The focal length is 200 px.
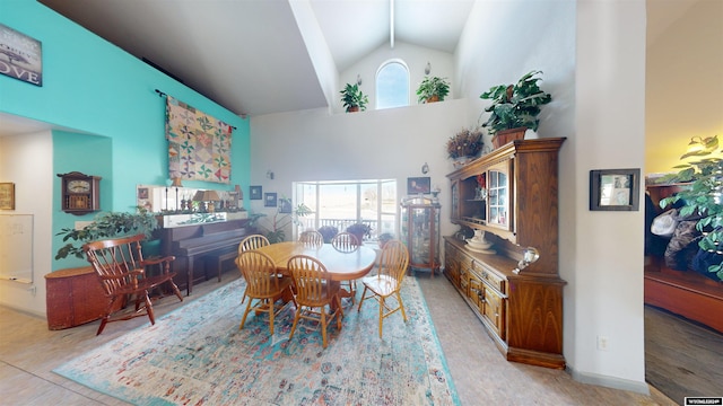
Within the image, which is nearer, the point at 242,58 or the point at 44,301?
the point at 44,301

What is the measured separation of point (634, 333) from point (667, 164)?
3.06 m

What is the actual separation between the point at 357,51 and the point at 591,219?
523 cm

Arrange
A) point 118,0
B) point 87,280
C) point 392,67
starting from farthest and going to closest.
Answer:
point 392,67
point 118,0
point 87,280

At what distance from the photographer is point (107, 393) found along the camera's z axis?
4.88 ft

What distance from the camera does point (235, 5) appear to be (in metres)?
2.96

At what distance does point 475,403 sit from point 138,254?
4070 mm

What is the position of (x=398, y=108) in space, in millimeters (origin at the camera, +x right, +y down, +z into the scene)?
(768, -1972, 4254)

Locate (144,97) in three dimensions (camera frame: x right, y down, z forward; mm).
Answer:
(-3311, -1608, 3098)

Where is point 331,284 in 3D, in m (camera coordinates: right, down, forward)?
(-0.33, 0.89, 2.22)

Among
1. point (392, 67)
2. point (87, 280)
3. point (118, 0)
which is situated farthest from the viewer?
point (392, 67)

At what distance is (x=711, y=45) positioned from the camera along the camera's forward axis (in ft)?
6.74

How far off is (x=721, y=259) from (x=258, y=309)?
16.9ft

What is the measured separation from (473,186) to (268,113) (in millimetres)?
4732

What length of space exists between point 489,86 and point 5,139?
6.77 m

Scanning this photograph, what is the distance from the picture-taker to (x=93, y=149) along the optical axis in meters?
2.72

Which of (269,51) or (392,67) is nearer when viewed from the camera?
(269,51)

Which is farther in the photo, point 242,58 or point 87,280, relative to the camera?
point 242,58

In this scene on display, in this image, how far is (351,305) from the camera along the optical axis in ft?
8.87

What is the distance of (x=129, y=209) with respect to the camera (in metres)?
2.92

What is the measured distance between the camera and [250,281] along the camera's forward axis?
2.15 m

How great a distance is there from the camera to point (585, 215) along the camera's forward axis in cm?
157

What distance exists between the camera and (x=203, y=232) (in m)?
3.45
